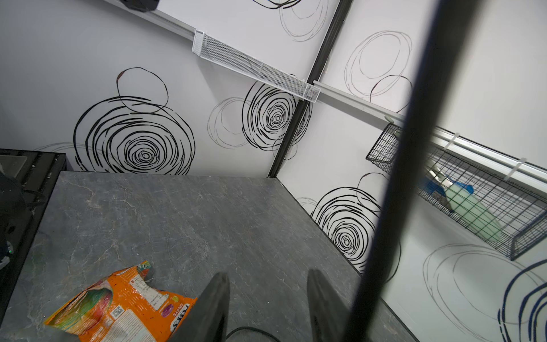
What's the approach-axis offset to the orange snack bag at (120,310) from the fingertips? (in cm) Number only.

9.2

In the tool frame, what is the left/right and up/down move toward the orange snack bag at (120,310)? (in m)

left 0.198, then down 0.190

